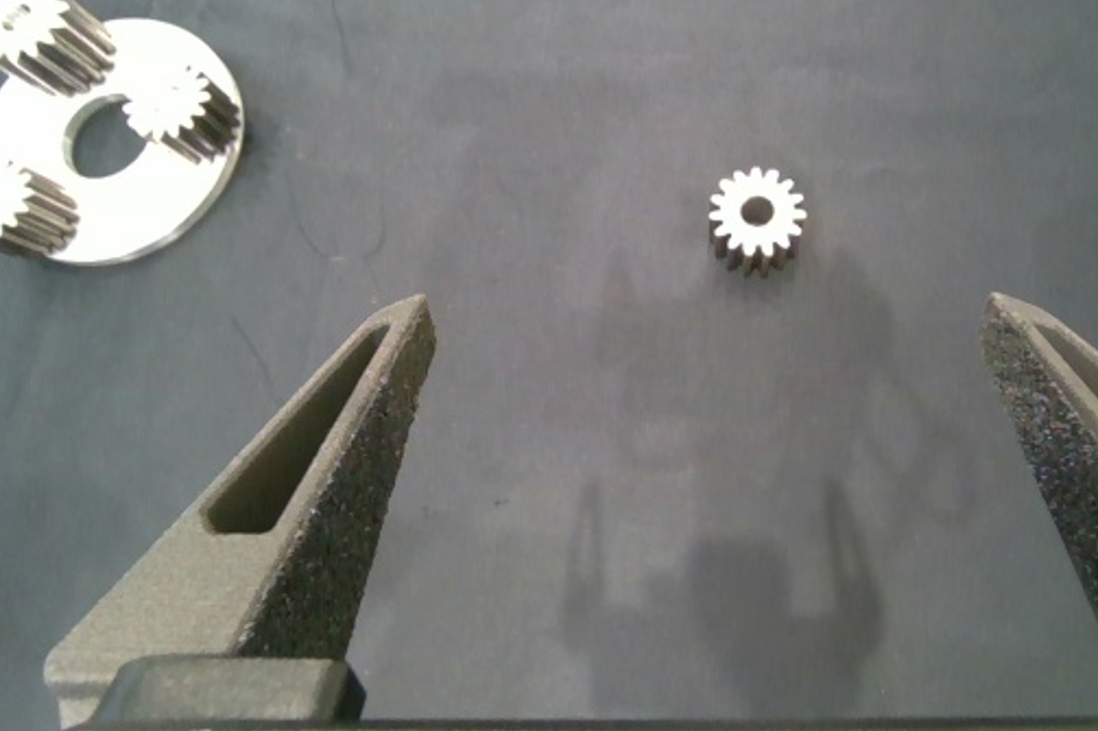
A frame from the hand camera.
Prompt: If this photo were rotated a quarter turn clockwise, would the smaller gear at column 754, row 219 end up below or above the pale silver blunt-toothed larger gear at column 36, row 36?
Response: below

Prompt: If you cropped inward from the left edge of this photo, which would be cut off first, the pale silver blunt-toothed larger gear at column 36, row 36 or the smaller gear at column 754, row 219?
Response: the pale silver blunt-toothed larger gear

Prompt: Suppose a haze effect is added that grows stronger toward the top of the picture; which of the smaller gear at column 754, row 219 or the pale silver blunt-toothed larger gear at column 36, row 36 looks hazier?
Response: the pale silver blunt-toothed larger gear

